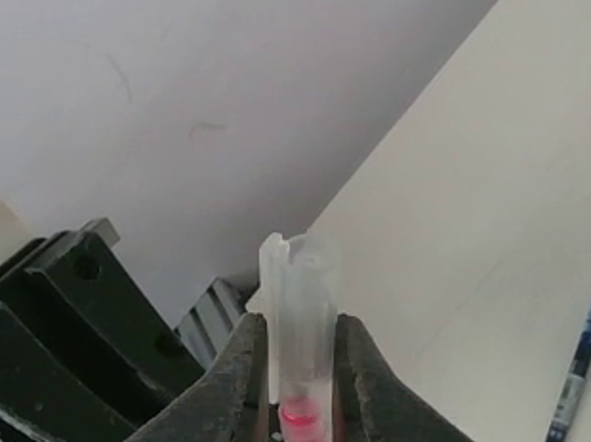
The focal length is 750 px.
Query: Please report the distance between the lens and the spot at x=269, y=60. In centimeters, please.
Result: 71.6 centimeters
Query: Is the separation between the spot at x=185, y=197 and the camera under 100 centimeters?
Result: yep
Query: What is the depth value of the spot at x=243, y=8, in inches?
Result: 27.1 inches
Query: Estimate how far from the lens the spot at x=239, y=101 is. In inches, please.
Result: 28.5 inches
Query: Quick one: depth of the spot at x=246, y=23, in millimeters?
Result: 695 millimeters
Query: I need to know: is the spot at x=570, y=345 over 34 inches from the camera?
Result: nope
